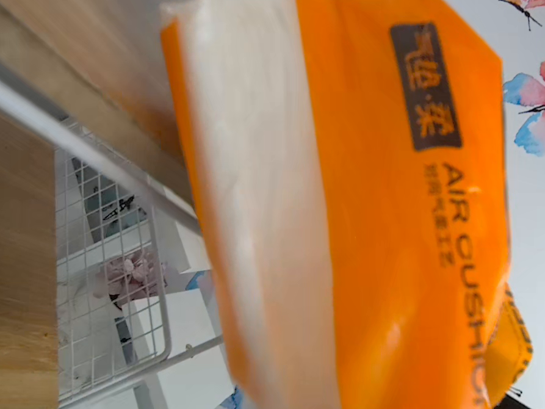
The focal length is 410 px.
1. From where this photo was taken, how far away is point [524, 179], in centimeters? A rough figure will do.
Approximately 55cm
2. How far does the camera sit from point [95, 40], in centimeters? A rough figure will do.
Approximately 9cm
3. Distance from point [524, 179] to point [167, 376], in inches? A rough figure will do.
Approximately 21in
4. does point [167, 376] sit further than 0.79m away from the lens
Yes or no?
No
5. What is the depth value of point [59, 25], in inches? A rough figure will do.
Approximately 3in
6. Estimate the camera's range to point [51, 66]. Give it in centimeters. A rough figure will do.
Approximately 8cm
